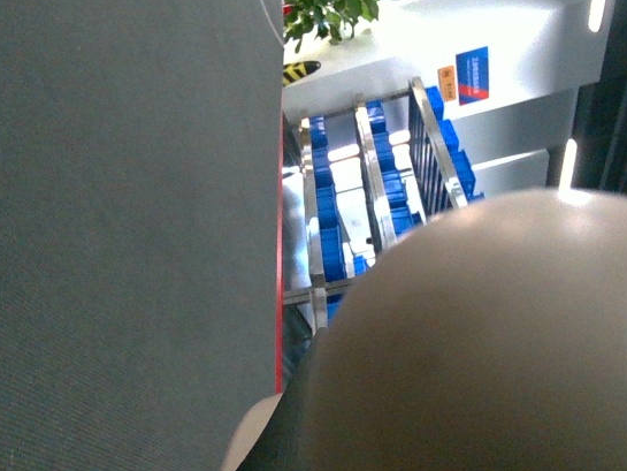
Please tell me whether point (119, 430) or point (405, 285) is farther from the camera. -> point (119, 430)
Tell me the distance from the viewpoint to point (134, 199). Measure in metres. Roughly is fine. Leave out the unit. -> 0.37
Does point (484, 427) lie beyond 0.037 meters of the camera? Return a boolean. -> True
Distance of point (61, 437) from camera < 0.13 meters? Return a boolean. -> False
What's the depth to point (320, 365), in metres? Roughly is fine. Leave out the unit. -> 0.08
